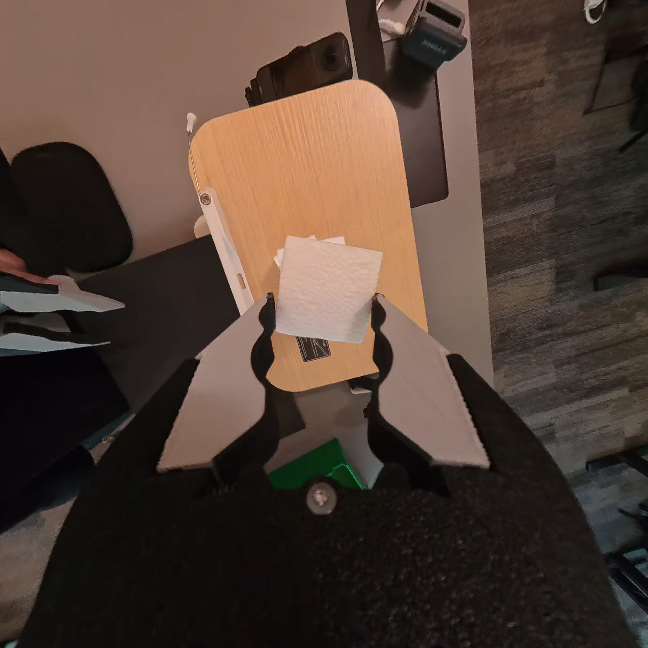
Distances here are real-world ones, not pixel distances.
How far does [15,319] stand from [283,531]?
1.434 ft

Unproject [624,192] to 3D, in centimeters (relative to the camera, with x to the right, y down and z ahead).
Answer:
(151.1, -66.2, 136.8)

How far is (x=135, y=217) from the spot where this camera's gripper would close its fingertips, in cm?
47.2

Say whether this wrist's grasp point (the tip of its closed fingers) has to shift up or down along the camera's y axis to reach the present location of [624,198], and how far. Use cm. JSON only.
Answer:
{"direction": "up", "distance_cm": 62.1}

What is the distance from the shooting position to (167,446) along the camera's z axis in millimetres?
64

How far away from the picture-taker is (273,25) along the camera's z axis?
1.354 feet

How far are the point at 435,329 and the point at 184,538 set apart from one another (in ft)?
1.979

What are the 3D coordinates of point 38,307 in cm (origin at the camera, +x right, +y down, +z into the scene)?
(-30.3, -1.7, 28.8)

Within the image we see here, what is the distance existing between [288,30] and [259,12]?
0.046m

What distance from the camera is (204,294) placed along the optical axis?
496 mm

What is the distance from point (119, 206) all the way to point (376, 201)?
0.423 m

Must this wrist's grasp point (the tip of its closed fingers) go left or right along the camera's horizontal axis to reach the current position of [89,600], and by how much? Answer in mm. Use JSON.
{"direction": "left", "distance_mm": 34}

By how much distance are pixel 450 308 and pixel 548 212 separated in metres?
1.261

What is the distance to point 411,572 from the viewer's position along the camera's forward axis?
43 mm

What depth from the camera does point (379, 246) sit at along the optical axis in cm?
33.7

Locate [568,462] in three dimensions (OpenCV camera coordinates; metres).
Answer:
(1.660, 0.943, 1.846)

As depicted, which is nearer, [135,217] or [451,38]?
[451,38]

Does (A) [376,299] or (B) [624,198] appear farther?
(B) [624,198]

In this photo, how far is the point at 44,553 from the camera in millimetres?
1539

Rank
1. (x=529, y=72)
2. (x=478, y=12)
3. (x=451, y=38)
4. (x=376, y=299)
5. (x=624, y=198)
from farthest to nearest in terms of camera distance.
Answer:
(x=624, y=198), (x=529, y=72), (x=478, y=12), (x=451, y=38), (x=376, y=299)

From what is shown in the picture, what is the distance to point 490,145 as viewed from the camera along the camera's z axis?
1236 mm

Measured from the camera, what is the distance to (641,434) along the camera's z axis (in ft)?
6.065

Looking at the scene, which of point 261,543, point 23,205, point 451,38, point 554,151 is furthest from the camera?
point 554,151

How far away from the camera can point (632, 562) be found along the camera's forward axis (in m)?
2.189

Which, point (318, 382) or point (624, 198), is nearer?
point (318, 382)

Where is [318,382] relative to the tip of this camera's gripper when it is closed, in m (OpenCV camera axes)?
(-0.008, 0.098, 0.236)

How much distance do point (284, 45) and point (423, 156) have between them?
281 millimetres
